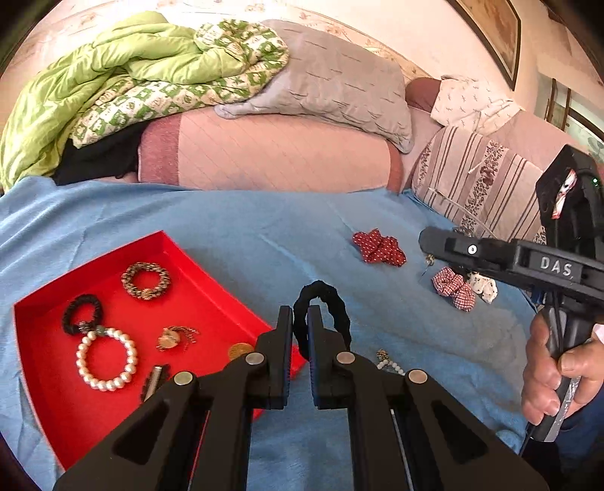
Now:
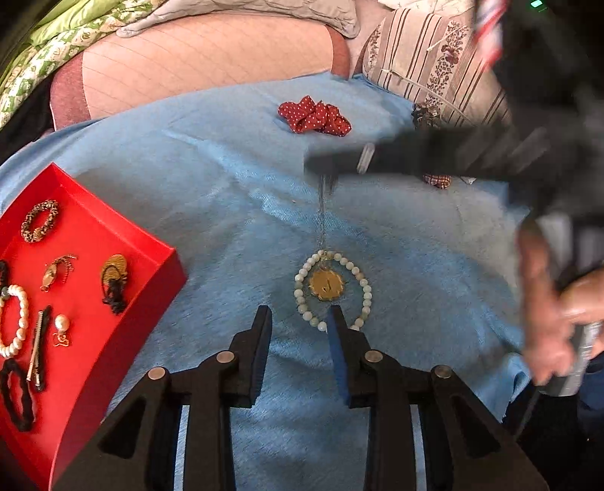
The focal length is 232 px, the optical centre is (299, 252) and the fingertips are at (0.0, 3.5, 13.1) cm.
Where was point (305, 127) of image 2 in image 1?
[374, 260]
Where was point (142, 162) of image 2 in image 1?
[245, 262]
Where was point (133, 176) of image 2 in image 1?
[239, 273]
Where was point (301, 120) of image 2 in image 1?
[372, 252]
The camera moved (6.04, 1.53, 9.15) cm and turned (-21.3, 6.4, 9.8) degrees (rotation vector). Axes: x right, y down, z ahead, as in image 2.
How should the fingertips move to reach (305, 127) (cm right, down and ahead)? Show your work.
Same point in image 1: (374, 260)
Lens distortion: large, but it has little effect on this depth
Without the rotation = (374, 260) rotated by (21.3, -6.4, -9.8) degrees = (343, 161)
Disparity in x = 343 - 305 = 38 px
Pixels from centre = 343 - 299 = 44 px
Depth = (focal length * move right - pixels from centre * move ahead) / disparity = (232 * 6.04 - 44 * 9.15) / 38 = (1401.28 - 402.6) / 38 = 998.68 / 38 = 26.3 cm
Right of the camera ≈ 0.7 cm
Down from the camera ≈ -15.7 cm
From the fingertips = (right, down, depth) - fingertips = (0.7, -15.7, 26.3) - (0.0, 3.5, 13.1) = (0.7, -19.2, 13.2) cm
Is that point where the fingertips would close? no
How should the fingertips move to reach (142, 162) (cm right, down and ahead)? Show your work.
Same point in image 1: (245, 262)
Lens distortion: too large to triangulate
Depth by eye ≈ 19.9 cm
Right of the camera ≈ -17.4 cm
Down from the camera ≈ -9.9 cm
From the fingertips = (right, down, depth) - fingertips = (-17.4, -9.9, 19.9) - (0.0, 3.5, 13.1) = (-17.4, -13.4, 6.8) cm
Is that point where the fingertips would close? no
